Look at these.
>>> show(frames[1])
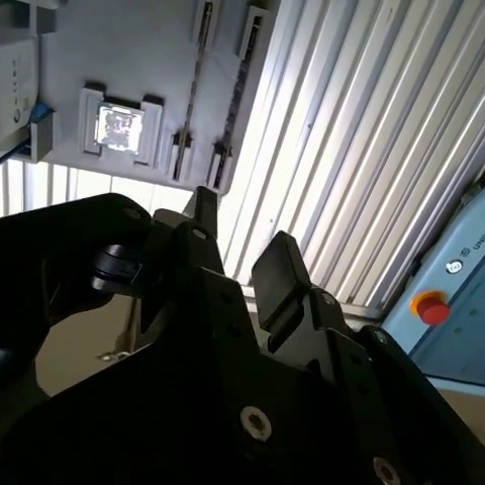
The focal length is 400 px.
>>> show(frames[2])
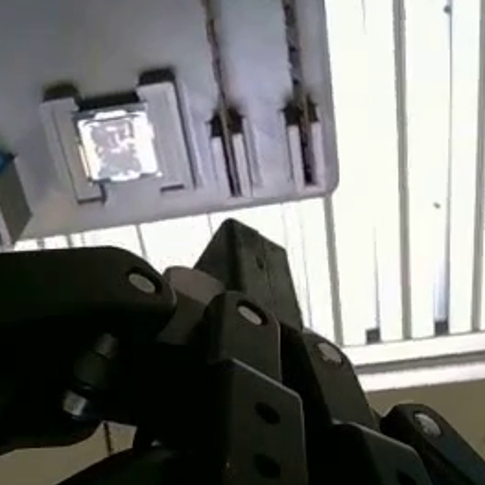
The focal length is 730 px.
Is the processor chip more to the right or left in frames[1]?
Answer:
left
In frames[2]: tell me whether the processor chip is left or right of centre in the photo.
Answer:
left
